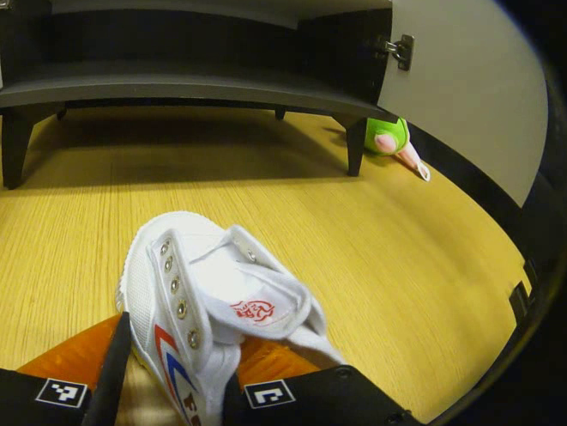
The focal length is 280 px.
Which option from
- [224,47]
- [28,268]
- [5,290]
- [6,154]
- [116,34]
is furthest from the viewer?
[224,47]

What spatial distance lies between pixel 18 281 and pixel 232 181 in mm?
250

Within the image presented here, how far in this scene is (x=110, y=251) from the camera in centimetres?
18.3

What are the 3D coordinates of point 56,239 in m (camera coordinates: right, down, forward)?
(-0.184, 0.028, 0.169)

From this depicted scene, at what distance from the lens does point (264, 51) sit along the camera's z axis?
1.480 ft

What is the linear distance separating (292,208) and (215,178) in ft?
0.322

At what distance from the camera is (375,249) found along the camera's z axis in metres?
0.285

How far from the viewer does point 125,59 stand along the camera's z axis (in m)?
0.312

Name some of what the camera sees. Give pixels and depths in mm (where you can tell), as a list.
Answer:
- white sneaker [214,308]
- grey open-fronted shoe cabinet [178,86]: 198 mm

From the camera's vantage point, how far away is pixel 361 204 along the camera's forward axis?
35.2 centimetres

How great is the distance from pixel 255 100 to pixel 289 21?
0.356 m

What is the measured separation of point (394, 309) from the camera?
225mm

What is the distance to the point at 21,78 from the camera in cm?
15.6

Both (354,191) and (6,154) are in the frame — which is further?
(354,191)

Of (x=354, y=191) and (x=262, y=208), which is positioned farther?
(x=354, y=191)

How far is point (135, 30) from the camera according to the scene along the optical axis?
310 mm

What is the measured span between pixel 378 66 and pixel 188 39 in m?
0.318

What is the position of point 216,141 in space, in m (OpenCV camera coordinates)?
(-0.096, -0.123, 0.391)
